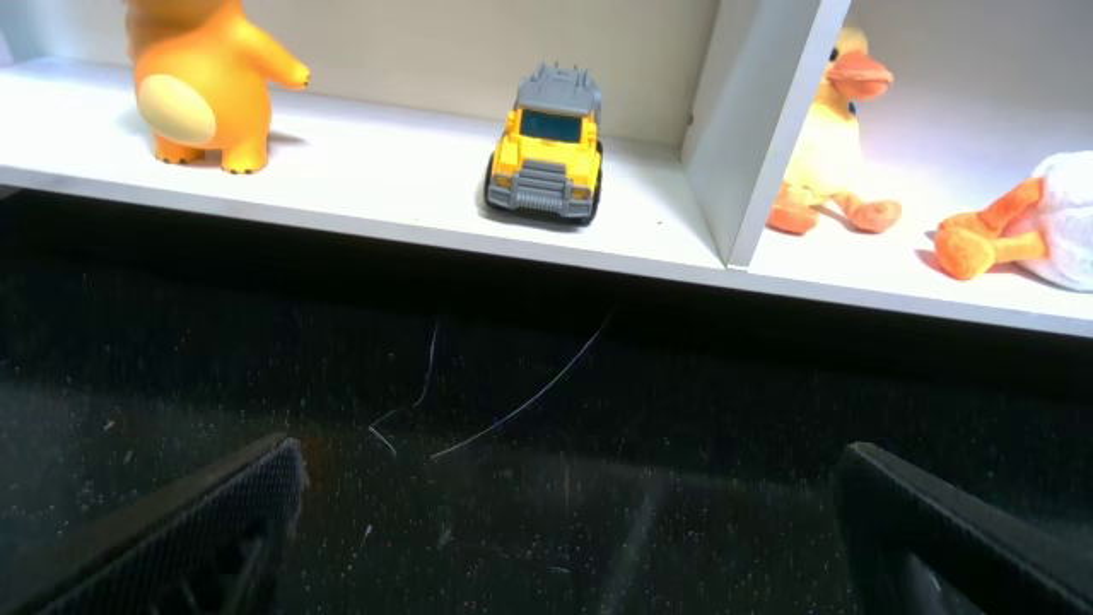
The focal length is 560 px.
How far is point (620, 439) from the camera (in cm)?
31.6
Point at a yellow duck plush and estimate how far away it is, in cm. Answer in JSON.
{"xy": [825, 169], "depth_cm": 34.7}
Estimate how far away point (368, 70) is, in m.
0.447
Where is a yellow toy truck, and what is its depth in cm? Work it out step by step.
Location: (543, 173)
Edges: (504, 133), (601, 150)
Span in pixels = sqrt((601 - 504)^2 + (150 - 133)^2) = 98 px
Real span ≈ 5.6 cm
Distance from the camera = focal length * real span / span in pixels = 560 * 5.6 / 98 = 32.0 cm
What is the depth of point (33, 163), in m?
0.298
